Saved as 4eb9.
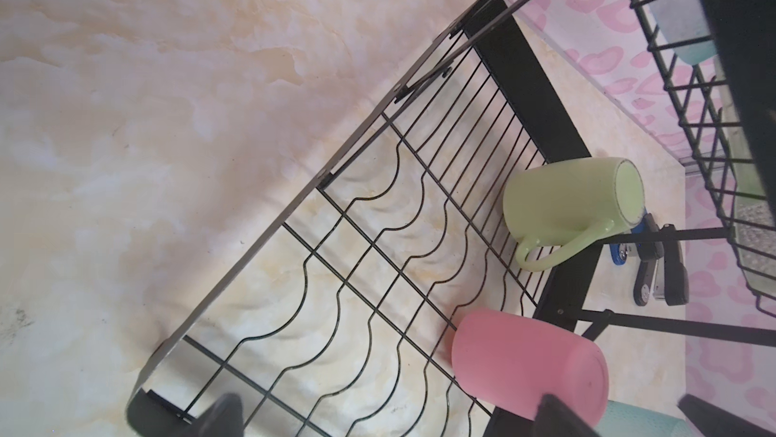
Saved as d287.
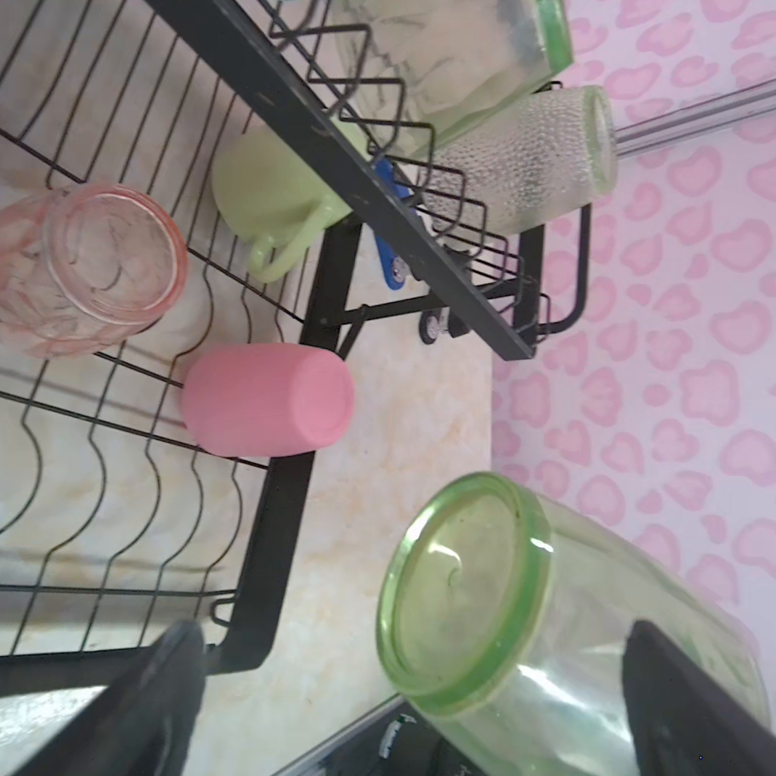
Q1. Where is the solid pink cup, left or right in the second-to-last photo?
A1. right

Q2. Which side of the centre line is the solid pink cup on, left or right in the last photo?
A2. left

